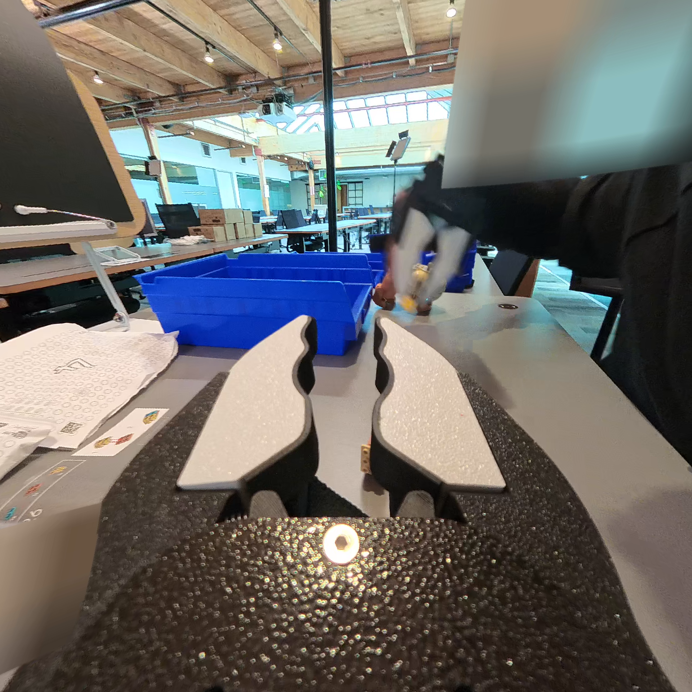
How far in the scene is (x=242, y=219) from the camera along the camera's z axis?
9.511 feet

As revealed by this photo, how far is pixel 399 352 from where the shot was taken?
0.334ft

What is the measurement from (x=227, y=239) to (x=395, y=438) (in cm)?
308.7

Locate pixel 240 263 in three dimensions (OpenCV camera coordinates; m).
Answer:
(-0.203, -0.159, 0.561)

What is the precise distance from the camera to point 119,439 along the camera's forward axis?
246 millimetres

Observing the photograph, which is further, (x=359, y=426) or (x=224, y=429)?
(x=359, y=426)

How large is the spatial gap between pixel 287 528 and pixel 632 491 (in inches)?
10.32

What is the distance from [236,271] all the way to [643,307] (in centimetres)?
58.4

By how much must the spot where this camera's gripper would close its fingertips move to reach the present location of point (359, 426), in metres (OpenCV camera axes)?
(0.013, 0.084, 0.119)

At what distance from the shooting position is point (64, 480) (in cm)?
19.9

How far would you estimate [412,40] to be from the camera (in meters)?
4.291

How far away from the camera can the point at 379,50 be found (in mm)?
4697

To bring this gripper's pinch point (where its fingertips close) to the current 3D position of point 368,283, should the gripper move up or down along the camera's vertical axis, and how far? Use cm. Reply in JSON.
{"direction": "up", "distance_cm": 10.4}

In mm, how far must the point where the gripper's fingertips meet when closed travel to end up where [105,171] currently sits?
546

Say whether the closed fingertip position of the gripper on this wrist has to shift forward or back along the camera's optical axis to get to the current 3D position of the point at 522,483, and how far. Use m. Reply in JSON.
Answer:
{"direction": "back", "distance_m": 0.080}

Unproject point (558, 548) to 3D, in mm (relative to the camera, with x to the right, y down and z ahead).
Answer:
(38, 36, 52)

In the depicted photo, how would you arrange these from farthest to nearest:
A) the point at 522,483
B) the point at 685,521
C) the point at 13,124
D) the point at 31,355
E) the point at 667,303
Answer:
the point at 13,124
the point at 31,355
the point at 667,303
the point at 685,521
the point at 522,483

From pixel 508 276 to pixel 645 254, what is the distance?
0.763 metres

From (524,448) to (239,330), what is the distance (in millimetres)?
378

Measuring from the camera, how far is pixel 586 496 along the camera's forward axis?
0.195m

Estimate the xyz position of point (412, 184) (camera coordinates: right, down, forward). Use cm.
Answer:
(7.1, -17.0, 30.7)

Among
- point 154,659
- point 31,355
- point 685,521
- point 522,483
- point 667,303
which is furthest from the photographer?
point 31,355

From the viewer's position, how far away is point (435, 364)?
0.097m

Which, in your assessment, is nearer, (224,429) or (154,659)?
(154,659)

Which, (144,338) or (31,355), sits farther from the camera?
(144,338)

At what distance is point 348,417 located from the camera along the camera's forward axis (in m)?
0.274

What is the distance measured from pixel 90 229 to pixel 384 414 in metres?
0.542
